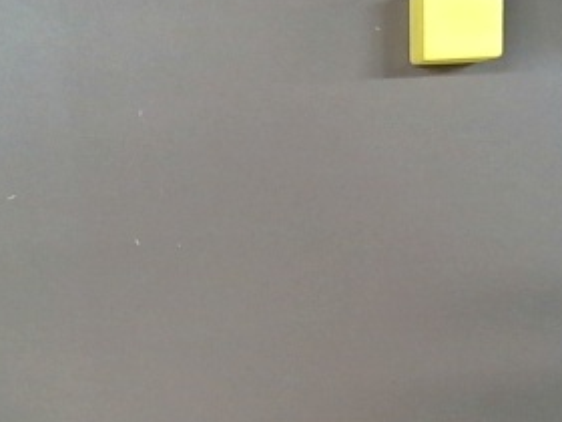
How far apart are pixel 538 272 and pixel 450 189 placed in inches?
3.55

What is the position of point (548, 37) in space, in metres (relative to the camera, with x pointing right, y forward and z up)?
(0.184, 0.556, 0.119)

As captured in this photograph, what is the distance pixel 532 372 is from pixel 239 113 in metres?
0.290

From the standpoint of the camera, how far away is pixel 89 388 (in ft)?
1.880

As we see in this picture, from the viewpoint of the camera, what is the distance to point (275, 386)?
0.577 meters

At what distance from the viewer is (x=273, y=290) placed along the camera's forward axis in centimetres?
56.9

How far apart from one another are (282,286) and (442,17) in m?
0.213

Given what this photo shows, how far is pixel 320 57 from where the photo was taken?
0.552m

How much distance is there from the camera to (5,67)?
54.5 centimetres

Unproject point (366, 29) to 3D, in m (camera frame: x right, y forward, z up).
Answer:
(0.058, 0.551, 0.124)

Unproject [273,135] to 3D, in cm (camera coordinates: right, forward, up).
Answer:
(-0.5, 55.7, 5.2)

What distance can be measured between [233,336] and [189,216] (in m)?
0.095

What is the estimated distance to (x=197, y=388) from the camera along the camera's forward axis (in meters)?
0.576

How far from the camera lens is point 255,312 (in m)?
0.570

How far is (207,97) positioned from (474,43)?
18.1cm

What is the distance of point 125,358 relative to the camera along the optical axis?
0.571 metres

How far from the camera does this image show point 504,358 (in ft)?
1.904

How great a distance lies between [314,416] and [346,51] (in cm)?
26.8
